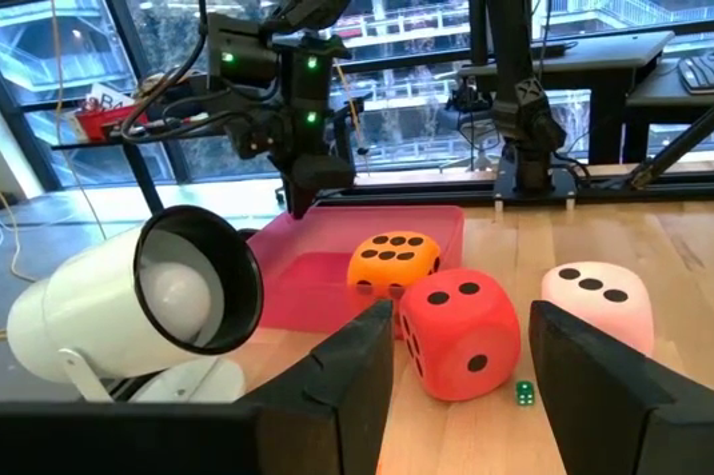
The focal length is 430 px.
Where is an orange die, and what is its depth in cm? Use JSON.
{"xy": [397, 258], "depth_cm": 45.5}
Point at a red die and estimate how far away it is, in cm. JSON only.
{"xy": [459, 318], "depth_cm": 34.4}
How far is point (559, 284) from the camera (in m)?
0.372
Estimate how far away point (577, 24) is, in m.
2.156
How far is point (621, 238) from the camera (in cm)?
58.4
